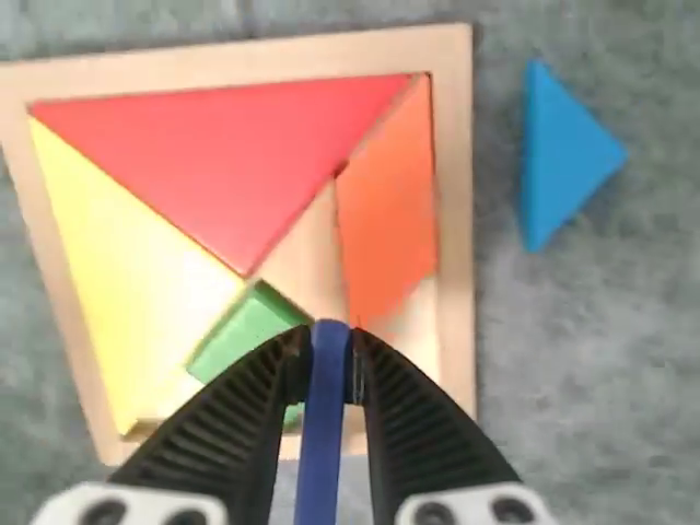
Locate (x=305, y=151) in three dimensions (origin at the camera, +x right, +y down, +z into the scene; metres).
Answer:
(-0.014, -0.028, 0.125)

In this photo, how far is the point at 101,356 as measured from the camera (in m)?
0.147

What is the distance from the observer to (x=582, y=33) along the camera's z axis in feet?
0.402

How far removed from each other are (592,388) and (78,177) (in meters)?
0.160

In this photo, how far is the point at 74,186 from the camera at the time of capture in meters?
0.131

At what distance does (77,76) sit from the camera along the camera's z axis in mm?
122

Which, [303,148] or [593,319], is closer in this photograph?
[303,148]

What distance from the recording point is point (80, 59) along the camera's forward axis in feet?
0.396

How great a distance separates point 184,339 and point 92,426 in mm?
45

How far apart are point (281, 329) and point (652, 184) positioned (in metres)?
0.109

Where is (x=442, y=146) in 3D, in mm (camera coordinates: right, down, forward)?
(20, -29, 124)

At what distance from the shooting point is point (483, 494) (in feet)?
0.243

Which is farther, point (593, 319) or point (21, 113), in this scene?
point (593, 319)

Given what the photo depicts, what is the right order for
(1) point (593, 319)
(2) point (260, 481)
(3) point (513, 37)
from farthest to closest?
(1) point (593, 319)
(3) point (513, 37)
(2) point (260, 481)

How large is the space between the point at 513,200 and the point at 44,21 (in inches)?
5.23

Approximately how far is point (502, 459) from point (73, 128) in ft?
0.411

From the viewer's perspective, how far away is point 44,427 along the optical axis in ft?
0.551

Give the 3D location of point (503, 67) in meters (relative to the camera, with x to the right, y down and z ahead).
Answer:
(0.036, -0.050, 0.126)

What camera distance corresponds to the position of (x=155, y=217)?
0.436ft

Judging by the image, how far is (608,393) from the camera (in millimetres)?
154

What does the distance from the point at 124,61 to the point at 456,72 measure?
0.080 meters

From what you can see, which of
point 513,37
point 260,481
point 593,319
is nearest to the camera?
point 260,481

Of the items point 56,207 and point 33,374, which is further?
point 33,374
